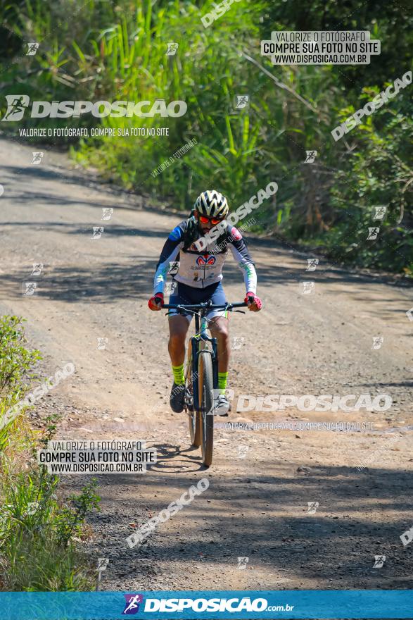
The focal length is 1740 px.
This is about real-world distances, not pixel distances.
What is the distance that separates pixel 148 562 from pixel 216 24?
3841 cm

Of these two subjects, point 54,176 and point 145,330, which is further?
point 54,176

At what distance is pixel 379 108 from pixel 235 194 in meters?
6.90

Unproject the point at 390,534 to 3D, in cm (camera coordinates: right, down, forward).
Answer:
(143, 174, 1348)

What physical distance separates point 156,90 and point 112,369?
93.0 ft

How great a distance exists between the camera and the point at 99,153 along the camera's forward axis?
2067 inches

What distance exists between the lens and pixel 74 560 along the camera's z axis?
11.7 metres

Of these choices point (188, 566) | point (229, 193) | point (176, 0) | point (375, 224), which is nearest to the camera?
point (188, 566)

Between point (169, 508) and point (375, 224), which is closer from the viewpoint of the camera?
point (169, 508)

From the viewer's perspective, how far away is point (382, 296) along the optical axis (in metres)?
31.3

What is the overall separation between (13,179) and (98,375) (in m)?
27.0

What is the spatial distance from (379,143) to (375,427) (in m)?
16.4

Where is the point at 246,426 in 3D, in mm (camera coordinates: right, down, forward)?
(444, 1289, 19266)

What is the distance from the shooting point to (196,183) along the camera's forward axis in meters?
45.8

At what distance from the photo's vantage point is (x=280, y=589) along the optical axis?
11.6m

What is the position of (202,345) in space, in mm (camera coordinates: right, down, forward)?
(-33, 330, 16141)

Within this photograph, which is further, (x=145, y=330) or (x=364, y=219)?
(x=364, y=219)

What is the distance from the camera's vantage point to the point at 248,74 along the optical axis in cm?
4512

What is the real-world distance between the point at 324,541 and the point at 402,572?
3.45 feet

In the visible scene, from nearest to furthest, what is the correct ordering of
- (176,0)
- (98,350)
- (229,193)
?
(98,350) < (229,193) < (176,0)

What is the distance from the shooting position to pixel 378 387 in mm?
22000

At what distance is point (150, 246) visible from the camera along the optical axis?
120ft

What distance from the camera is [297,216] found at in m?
40.5
